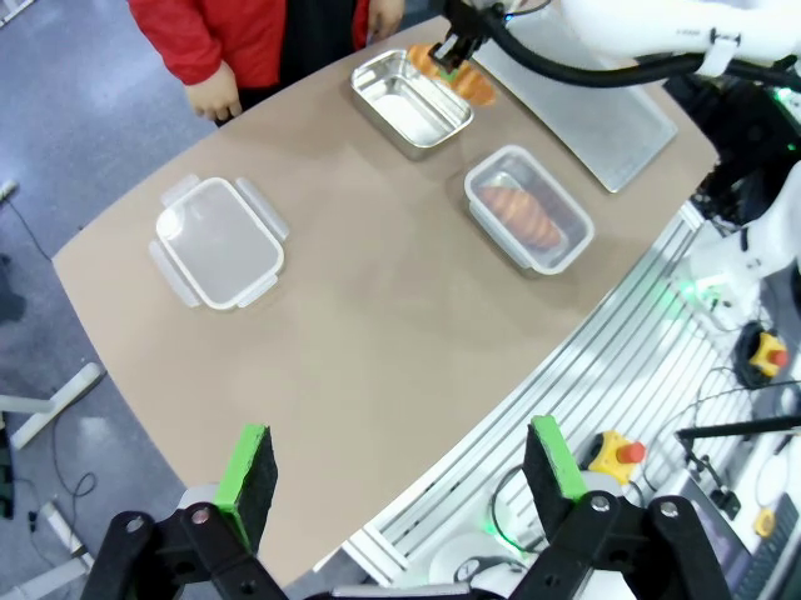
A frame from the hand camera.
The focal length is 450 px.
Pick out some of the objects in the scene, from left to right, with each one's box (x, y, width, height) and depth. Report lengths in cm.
- clear plastic lid: [156, 178, 128, 132], 59.7 cm
- metal container: [350, 50, 123, 110], 70.3 cm
- clear plastic container: [464, 145, 130, 130], 67.3 cm
- metal tray: [474, 6, 204, 186], 76.7 cm

